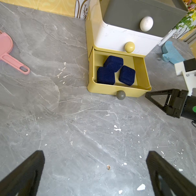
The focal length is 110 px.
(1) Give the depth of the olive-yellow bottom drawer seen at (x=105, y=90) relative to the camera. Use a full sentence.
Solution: Measured from the camera, the olive-yellow bottom drawer seen at (x=105, y=90) is 0.341 metres away.
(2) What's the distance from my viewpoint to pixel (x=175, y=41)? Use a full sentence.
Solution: Relative to the camera, pixel (x=175, y=41) sits at a depth of 0.662 metres.
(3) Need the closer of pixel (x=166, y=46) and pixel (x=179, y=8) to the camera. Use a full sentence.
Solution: From the camera's viewpoint, the closer of pixel (x=166, y=46) and pixel (x=179, y=8) is pixel (x=179, y=8).
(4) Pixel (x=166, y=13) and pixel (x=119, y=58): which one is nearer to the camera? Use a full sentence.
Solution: For pixel (x=166, y=13) versus pixel (x=119, y=58), closer to the camera is pixel (x=166, y=13).
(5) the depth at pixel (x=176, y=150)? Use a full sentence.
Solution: Relative to the camera, pixel (x=176, y=150) sits at a depth of 0.383 metres.
